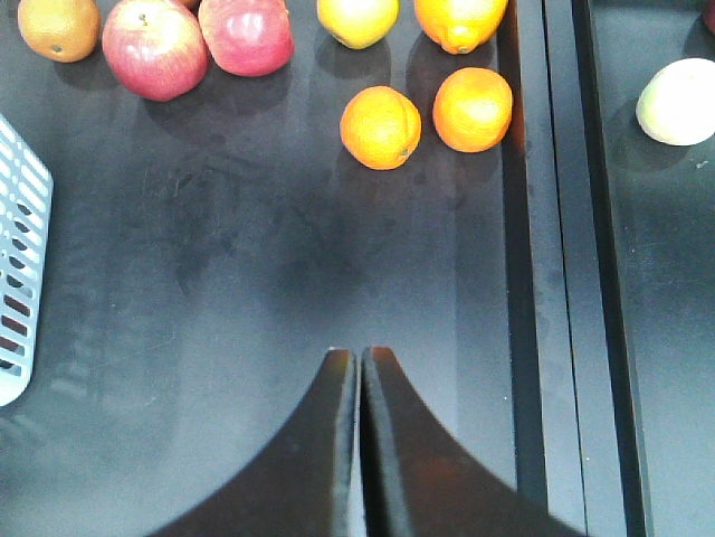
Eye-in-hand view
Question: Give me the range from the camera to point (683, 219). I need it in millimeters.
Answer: Around 526 millimeters.

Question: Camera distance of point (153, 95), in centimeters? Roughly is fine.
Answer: I'd estimate 54 centimeters.

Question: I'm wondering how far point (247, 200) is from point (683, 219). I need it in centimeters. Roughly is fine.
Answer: About 41 centimeters.

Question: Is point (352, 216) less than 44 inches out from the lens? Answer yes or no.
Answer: Yes.

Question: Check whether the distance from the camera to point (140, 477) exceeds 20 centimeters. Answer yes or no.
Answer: Yes.

